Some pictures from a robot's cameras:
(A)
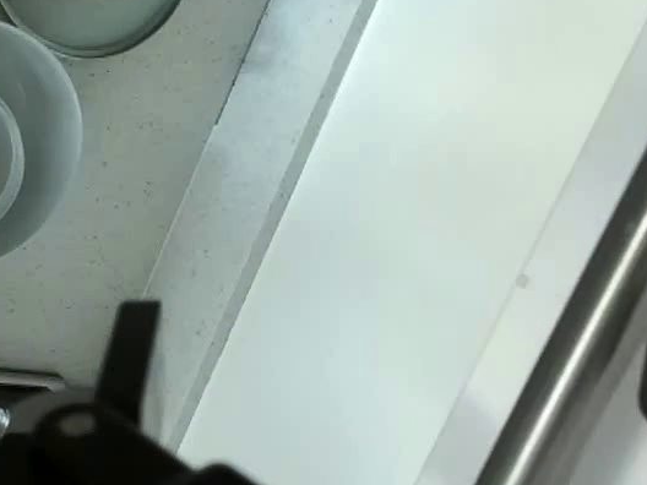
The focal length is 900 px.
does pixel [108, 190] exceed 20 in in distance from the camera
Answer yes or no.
yes
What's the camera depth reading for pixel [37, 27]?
That's 24.4 in.
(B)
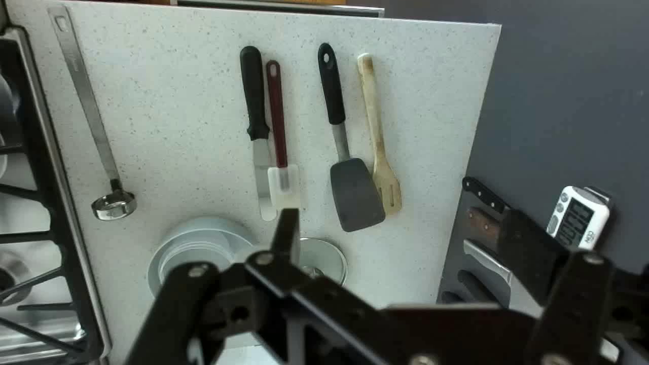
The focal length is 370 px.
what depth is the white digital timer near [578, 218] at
Maybe 17.5 in.
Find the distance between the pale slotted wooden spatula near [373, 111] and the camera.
About 22.7 in.
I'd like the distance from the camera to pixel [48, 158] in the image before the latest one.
23.9 in.
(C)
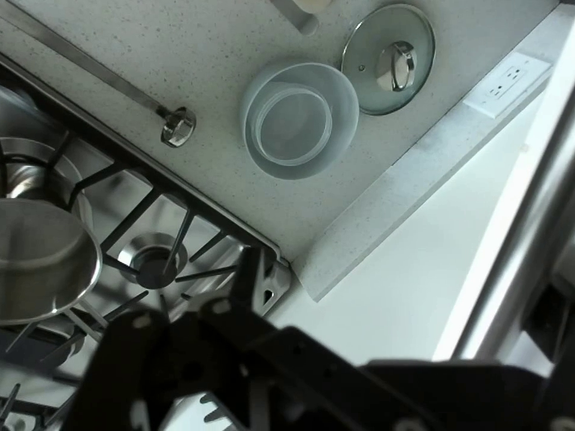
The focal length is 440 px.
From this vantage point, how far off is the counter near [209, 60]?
Maybe 23.1 in.
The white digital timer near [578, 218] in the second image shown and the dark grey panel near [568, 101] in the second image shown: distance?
Roughly 5.9 in.
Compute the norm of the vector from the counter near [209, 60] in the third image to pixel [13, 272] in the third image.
roughly 14.6 in
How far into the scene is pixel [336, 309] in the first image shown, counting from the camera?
Somewhere near 27.0 in.
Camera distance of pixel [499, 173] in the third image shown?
Roughly 27.2 in from the viewpoint.
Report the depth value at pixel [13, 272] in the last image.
I'd estimate 22.3 in.
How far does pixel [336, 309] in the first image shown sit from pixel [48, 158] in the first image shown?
That's roughly 9.5 in.
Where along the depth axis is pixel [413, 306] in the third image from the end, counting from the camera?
It's 25.5 in away.
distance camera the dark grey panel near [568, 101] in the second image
Estimated at 18.6 in.
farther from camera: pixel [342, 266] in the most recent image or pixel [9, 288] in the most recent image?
I'd go with pixel [342, 266] in the most recent image.
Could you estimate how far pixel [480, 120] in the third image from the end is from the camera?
It's 25.1 in away.
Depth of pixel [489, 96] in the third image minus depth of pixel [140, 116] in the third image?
by 6.4 in
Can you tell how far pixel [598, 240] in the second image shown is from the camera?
The camera is 17.3 in from pixel [598, 240] in the second image shown.
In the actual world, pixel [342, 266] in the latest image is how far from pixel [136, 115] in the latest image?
Straight line: 16.4 in.
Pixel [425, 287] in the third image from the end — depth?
The depth is 25.3 in.
